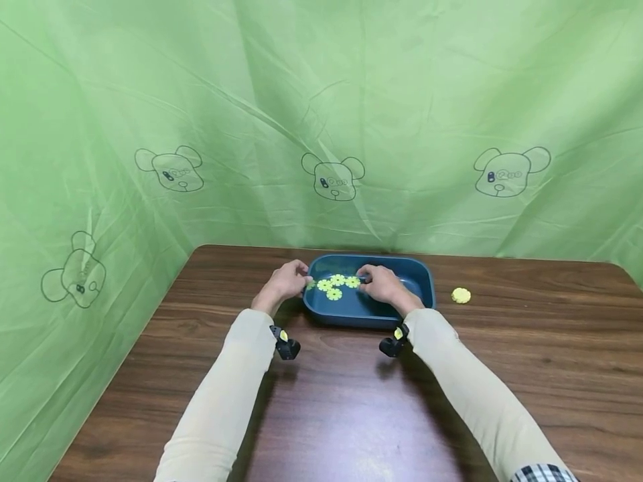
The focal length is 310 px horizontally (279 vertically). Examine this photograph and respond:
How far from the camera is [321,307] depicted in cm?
62.6

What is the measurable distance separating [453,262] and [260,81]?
1.864ft

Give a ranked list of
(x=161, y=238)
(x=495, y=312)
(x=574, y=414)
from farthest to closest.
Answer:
(x=161, y=238) → (x=495, y=312) → (x=574, y=414)

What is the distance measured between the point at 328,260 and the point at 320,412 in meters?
0.35

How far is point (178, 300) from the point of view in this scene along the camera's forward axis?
2.203ft

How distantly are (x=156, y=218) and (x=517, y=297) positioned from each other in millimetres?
768

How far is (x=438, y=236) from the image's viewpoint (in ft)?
2.30

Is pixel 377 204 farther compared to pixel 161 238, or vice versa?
pixel 161 238

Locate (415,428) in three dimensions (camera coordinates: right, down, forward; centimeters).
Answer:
(14.2, 31.5, 46.9)

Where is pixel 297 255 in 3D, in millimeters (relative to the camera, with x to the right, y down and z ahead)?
(-63, 41, 808)

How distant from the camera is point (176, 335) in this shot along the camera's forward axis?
23.88 inches

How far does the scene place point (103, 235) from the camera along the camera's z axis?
0.51 m

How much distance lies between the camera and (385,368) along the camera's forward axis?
53.8 cm

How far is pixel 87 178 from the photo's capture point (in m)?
0.46

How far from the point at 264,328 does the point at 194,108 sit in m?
0.42

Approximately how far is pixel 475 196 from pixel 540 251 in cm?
24.1

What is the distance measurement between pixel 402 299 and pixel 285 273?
0.673 feet

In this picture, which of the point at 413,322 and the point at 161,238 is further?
the point at 161,238

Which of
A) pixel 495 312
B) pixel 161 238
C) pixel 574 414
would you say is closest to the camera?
pixel 574 414

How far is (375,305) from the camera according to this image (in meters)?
0.63

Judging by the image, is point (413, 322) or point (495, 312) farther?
point (495, 312)

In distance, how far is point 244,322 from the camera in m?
0.43

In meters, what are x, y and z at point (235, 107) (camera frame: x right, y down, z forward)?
(-0.143, -0.246, 0.521)
